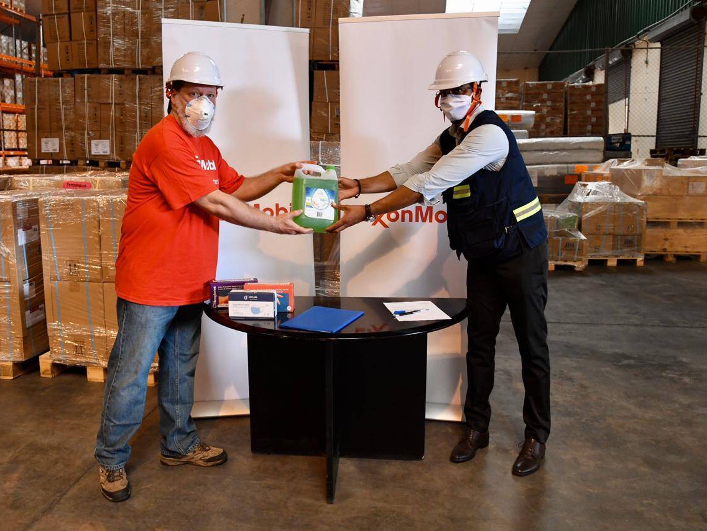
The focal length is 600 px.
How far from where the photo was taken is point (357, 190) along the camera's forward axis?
10.4 ft

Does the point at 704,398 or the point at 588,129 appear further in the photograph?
the point at 588,129

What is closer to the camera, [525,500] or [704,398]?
[525,500]

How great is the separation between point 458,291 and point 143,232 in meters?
1.74

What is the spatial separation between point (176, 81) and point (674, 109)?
12.5m

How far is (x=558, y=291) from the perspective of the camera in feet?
22.5

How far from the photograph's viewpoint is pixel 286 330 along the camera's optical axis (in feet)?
7.56

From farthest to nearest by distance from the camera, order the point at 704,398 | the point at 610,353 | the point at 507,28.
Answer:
the point at 507,28 → the point at 610,353 → the point at 704,398

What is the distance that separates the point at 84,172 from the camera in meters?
6.25

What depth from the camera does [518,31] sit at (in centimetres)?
1933

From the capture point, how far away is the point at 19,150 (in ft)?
40.4

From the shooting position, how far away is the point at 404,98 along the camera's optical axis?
129 inches

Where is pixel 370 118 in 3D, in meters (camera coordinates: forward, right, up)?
(3.31, 0.09, 0.80)

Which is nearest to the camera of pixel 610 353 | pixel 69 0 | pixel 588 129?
pixel 610 353

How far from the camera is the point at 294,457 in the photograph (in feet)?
9.90

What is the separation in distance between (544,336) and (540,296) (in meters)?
0.19

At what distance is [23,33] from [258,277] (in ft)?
57.0

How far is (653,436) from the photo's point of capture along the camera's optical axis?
3.29 m

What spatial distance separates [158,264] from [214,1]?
3.97m

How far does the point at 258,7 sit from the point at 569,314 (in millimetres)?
4038

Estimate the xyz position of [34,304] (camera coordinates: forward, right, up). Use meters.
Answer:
(4.16, -2.22, -0.27)

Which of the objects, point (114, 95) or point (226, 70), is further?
point (114, 95)

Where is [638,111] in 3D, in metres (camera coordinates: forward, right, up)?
(13.71, 6.40, 3.45)
